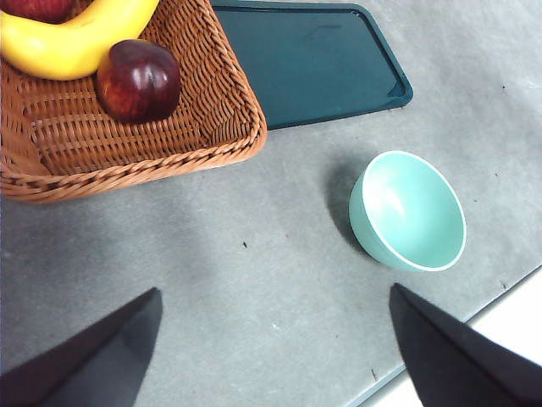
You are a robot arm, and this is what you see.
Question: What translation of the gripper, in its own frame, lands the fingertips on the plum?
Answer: 0.101 metres left, 0.057 metres up and 0.184 metres forward

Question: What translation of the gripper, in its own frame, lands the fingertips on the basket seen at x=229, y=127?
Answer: 0.041 metres left, 0.017 metres up and 0.223 metres forward

